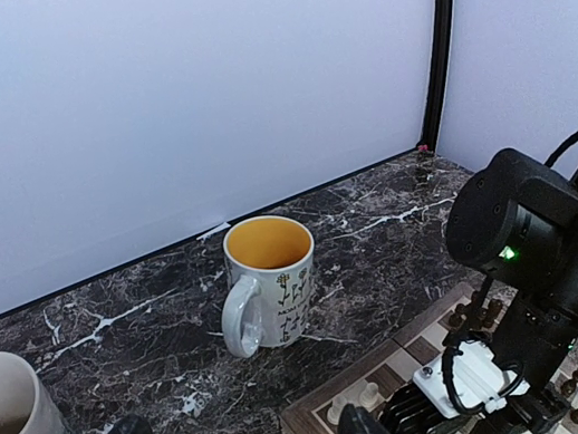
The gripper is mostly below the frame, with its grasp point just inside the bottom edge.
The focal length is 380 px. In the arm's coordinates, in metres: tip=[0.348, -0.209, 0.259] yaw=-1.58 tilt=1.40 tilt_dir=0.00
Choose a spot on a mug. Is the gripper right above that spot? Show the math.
Mug: at (267, 248)
Where the gripper would land: below the picture
Offset right in the picture ≈ 0.017 m
Offset up in the picture ≈ 0.280 m
Picture right, in the arm's axes = (cos(yaw), sin(yaw)) = (cos(-1.58), sin(-1.58)) = (-0.009, -1.000)
Picture up, in the arm's axes = (-sin(yaw), cos(yaw)) = (1.000, -0.009)
Move = offset right × picture right + offset up × picture up = 0.017 × (-0.009, -1.000) + 0.280 × (1.000, -0.009) = (0.280, -0.020) m
Goal = tip + move = (0.348, -0.209) + (0.280, -0.020) = (0.628, -0.229) m
Length of the move = √(0.280² + (-0.020)²) = 0.281 m
Lined up (within 0.02 m)? 0.281 ≥ 0.02, so no
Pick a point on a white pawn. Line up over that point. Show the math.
White pawn: at (369, 395)
Where the gripper would land: below the picture
Offset right in the picture ≈ 0.103 m
Offset up in the picture ≈ 0.129 m
Picture right, in the arm's axes = (cos(yaw), sin(yaw)) = (cos(-1.58), sin(-1.58)) = (-0.009, -1.000)
Picture up, in the arm's axes = (-sin(yaw), cos(yaw)) = (1.000, -0.009)
Move = offset right × picture right + offset up × picture up = 0.103 × (-0.009, -1.000) + 0.129 × (1.000, -0.009) = (0.128, -0.104) m
Goal = tip + move = (0.348, -0.209) + (0.128, -0.104) = (0.476, -0.313) m
Length of the move = √(0.128² + (-0.104)²) = 0.165 m
Lined up before the move (within 0.02 m)? 0.165 ≥ 0.02, so no
